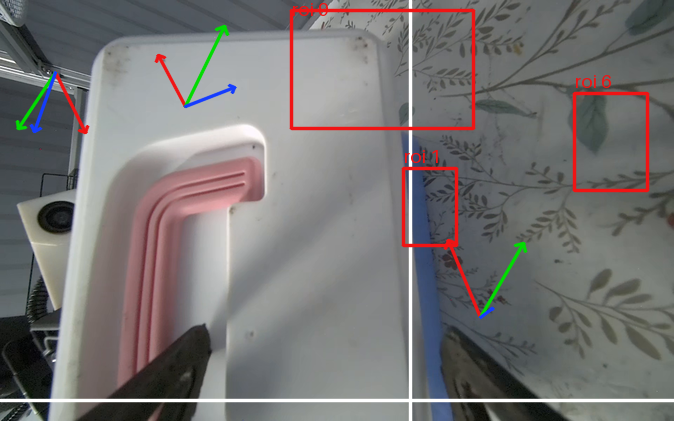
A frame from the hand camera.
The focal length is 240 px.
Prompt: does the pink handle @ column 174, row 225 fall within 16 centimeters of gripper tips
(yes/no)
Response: yes

